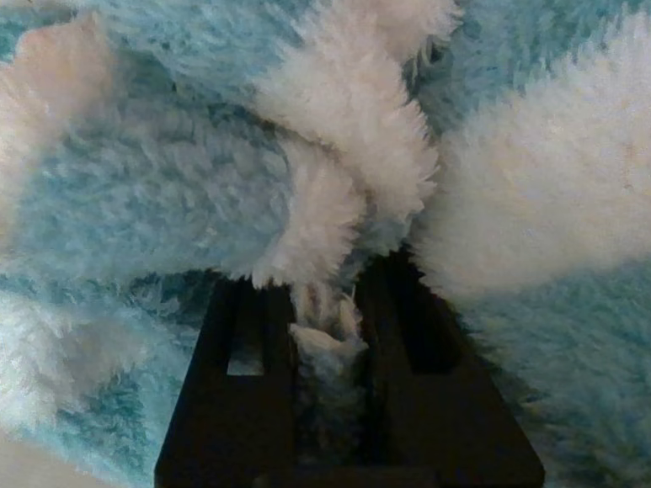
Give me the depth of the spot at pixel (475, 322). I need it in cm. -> 9.6
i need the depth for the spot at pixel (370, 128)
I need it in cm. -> 8.7
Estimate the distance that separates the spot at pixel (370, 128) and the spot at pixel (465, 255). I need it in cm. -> 2.8
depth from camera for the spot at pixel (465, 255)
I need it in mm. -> 96
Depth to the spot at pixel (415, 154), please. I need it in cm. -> 9.0
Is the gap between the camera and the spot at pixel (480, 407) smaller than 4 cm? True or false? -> false
